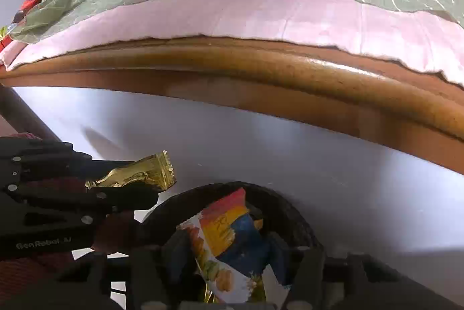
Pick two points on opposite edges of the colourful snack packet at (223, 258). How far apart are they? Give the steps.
Actual size: about 3.6 cm
Endpoints: (200, 271), (262, 239)
Size in pixels = sqrt((262 - 200)^2 + (271 - 239)^2) = 70 px
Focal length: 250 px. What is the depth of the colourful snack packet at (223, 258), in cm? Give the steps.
Depth = focal length * actual size / size in pixels = 250 * 3.6 / 70 = 12.9 cm
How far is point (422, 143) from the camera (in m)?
0.13
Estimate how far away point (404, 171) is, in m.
0.19
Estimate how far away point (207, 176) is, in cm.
38.4
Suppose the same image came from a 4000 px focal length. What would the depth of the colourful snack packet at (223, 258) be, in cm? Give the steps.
Depth = focal length * actual size / size in pixels = 4000 * 3.6 / 70 = 205.7 cm
